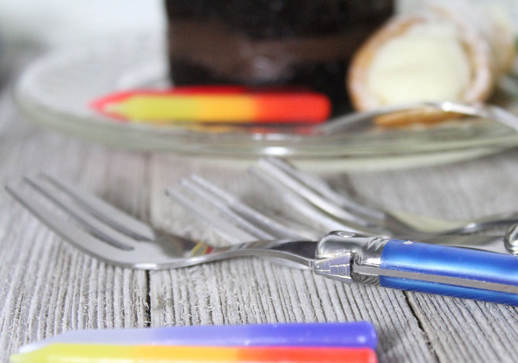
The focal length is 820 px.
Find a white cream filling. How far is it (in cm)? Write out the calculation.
Position in the image: (420, 66)
Edges: (367, 82), (465, 53)
Size in pixels = √((465 - 367)² + (82 - 53)²) = 102 px
Actual size ≈ 3.2 cm
Depth = focal length × actual size / size in pixels = 820 × 3.2 / 102 = 25.7 cm
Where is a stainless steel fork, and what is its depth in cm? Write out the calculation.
Position in the image: (135, 234)
Edges: (6, 187), (309, 267)
Size in pixels = √((309 - 6)² + (267 - 187)²) = 313 px
Actual size ≈ 7.2 cm
Depth = focal length × actual size / size in pixels = 820 × 7.2 / 313 = 18.9 cm
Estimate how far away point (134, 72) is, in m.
0.319
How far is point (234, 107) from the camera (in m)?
0.262
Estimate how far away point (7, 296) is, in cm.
17.4
